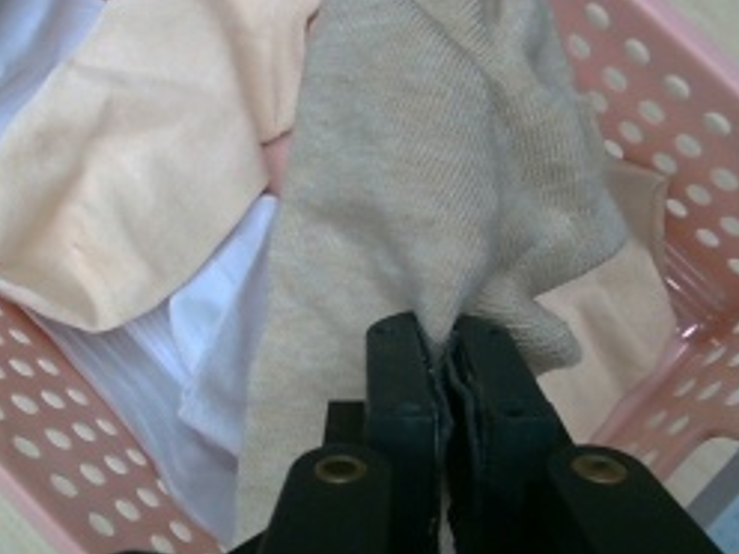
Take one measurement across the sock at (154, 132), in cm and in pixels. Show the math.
Actual span ≈ 7.8 cm
Edges: (67, 62), (246, 206)
Span in pixels = √((246 - 67)² + (206 - 62)²) = 230 px
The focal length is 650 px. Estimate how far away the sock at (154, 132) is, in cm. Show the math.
Depth = focal length × actual span / span in pixels = 650 × 7.8 / 230 = 22.0 cm
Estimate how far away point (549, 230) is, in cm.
12.9
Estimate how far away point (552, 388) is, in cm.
24.0
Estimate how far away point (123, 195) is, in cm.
23.0
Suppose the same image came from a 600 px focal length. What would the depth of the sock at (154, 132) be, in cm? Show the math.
Depth = focal length × actual span / span in pixels = 600 × 7.8 / 230 = 20.3 cm
